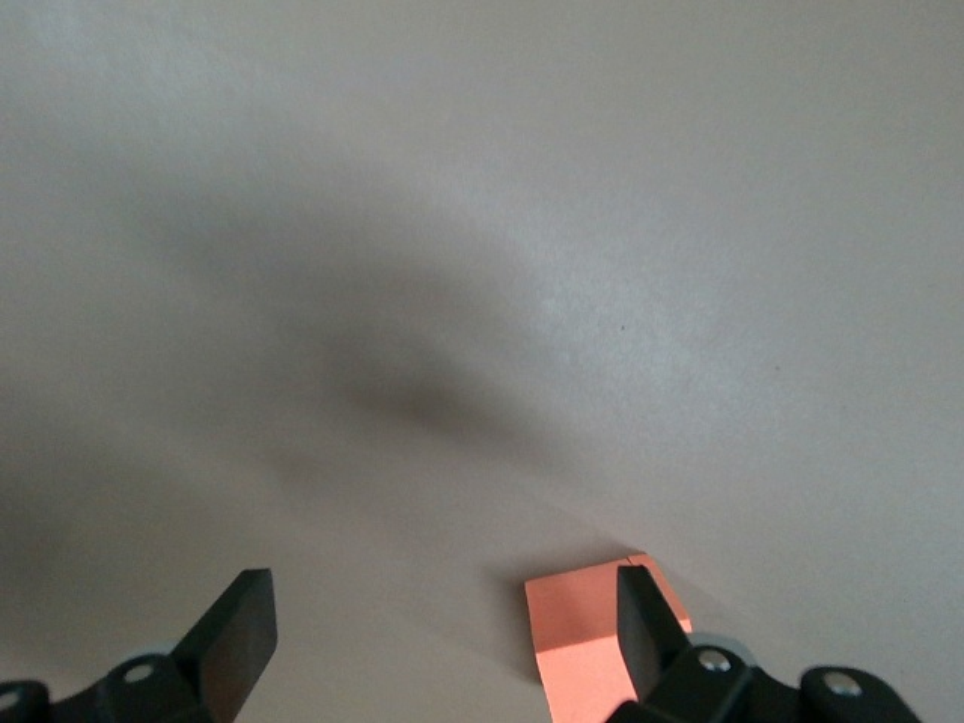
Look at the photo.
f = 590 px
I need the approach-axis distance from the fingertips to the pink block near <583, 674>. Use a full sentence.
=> The along-axis distance from the fingertips to the pink block near <583, 674> works out to 5.5 centimetres.
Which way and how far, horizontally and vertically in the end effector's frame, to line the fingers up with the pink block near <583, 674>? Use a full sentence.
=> The alignment correction needed for the pink block near <583, 674> in the tool frame is 5.0 centimetres right and 6.9 centimetres down.
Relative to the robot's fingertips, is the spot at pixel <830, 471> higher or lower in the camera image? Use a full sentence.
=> In the camera image, the spot at pixel <830, 471> appears higher than the robot's fingertips.
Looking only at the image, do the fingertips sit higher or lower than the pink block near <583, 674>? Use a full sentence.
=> In the image, the fingertips appear higher than the pink block near <583, 674>.
